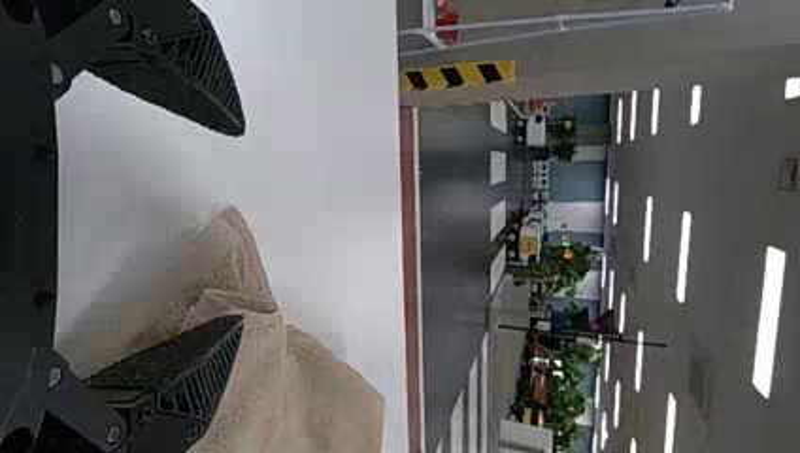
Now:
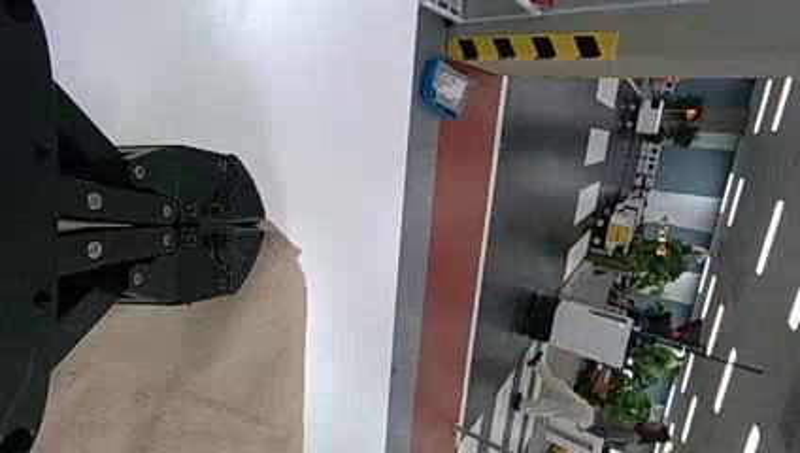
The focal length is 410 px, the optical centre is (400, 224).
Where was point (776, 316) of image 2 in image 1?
[666, 294]
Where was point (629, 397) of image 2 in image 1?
[564, 396]
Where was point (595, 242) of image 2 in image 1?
[510, 255]
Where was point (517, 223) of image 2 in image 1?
[444, 245]
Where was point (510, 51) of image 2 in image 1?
[422, 83]
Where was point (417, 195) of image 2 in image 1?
hidden
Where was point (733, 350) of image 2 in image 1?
[639, 331]
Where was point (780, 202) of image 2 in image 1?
[649, 198]
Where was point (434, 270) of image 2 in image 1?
hidden
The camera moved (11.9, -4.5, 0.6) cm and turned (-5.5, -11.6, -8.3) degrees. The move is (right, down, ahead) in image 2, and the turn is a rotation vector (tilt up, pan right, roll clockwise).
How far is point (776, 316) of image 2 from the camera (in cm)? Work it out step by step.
Same point in image 1: (666, 294)
Lens distortion: small
With the camera's turn undone = (666, 294) rotated by (5.5, 11.6, 8.3) degrees = (784, 312)
Disparity in x = 784 − 776 = 8 px, too small to triangulate
Depth by eye ≈ 549.4 cm
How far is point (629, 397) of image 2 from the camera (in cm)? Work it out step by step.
Same point in image 1: (564, 396)
Lens distortion: small
With the camera's turn undone = (564, 396) rotated by (5.5, 11.6, 8.3) degrees = (634, 395)
Disparity in x = 634 − 629 = 5 px, too small to triangulate
Depth by eye ≈ 964.6 cm
